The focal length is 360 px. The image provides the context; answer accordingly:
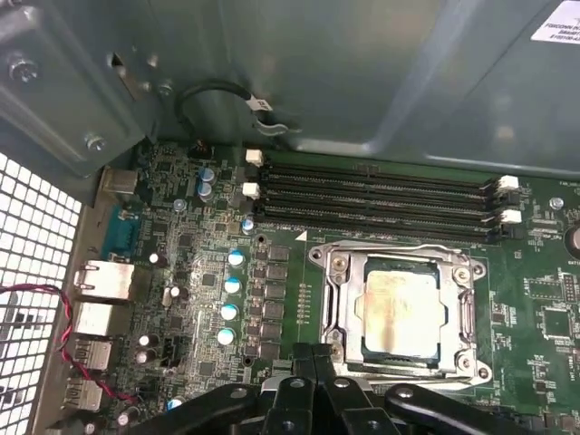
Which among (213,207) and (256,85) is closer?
(256,85)

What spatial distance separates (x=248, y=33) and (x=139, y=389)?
164 millimetres

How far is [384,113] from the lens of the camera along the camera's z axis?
0.183 metres

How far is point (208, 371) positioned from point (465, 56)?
0.608 ft

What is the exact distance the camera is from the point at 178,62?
0.508ft

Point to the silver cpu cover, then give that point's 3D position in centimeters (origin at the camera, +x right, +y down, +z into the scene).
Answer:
(340, 309), at (2.8, 4.7, 19.3)

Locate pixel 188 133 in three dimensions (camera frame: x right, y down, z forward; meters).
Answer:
(-0.053, -0.047, 0.191)

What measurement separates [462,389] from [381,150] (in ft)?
0.457

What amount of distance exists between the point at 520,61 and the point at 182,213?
6.94 inches

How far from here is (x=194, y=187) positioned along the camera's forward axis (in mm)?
213

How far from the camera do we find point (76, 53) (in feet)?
0.373

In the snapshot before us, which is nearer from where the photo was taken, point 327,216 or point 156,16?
point 156,16

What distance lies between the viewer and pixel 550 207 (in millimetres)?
220

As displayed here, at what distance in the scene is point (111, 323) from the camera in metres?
0.168

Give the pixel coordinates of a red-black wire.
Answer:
[67, 313]

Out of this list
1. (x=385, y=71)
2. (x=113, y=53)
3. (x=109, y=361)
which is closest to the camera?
(x=113, y=53)

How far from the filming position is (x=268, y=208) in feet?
0.687

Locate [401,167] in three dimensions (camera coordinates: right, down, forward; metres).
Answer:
(0.069, -0.033, 0.221)

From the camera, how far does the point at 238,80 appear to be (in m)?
0.167
